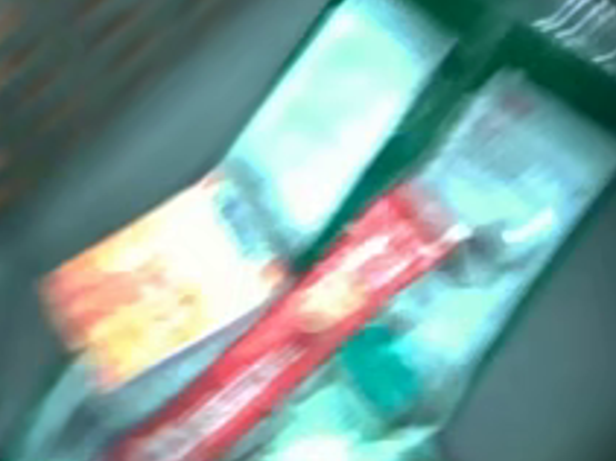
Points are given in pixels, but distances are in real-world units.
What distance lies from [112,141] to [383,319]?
133mm

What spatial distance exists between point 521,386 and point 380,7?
166 mm

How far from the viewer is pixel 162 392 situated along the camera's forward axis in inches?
14.07

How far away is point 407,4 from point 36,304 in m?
0.20

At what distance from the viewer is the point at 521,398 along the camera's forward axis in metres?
0.38

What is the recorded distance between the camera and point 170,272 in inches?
14.16

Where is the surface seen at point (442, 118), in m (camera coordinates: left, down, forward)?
(-0.055, -0.047, 0.391)

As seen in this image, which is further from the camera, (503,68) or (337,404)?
(503,68)

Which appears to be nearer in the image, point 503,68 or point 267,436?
point 267,436

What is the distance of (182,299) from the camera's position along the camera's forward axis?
358 mm

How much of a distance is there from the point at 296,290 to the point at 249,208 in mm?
40

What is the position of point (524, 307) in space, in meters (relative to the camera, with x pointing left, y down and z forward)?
(-0.084, 0.030, 0.379)

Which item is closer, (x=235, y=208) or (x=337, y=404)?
(x=337, y=404)

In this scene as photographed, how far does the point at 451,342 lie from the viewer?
37.5 centimetres

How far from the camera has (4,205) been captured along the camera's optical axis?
375 millimetres

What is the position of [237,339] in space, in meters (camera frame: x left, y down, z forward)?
(0.026, 0.040, 0.357)

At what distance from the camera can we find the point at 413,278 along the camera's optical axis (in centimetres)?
37.4

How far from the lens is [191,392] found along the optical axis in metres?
0.36

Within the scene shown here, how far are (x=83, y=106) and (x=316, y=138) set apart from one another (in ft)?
0.32

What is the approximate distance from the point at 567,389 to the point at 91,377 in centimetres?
18.4

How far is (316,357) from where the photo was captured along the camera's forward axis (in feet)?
1.18
